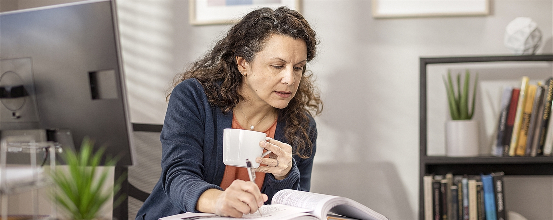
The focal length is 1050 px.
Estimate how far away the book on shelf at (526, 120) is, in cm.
328.8
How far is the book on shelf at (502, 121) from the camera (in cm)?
332.0
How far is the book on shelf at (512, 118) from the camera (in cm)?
330.9
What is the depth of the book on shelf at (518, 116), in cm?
328.8
